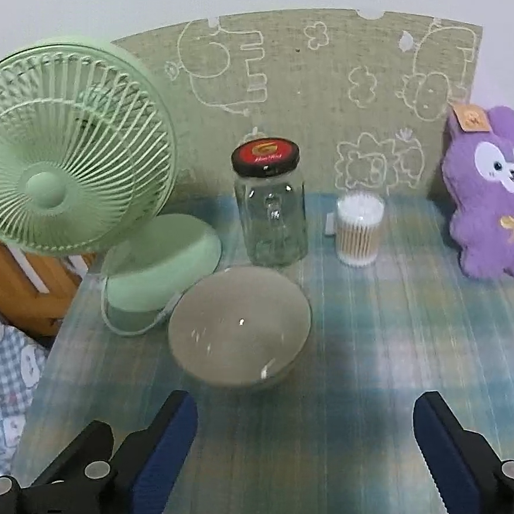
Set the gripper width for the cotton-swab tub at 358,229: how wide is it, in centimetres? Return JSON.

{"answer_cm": 4.8}

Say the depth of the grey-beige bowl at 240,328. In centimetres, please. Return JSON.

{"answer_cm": 35.0}

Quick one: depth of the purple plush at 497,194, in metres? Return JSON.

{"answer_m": 0.362}

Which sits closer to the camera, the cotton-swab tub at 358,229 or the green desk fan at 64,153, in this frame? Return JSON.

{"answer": "green desk fan"}

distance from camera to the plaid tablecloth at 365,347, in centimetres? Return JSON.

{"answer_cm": 36.1}

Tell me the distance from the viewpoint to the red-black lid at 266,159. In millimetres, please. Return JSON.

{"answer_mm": 341}

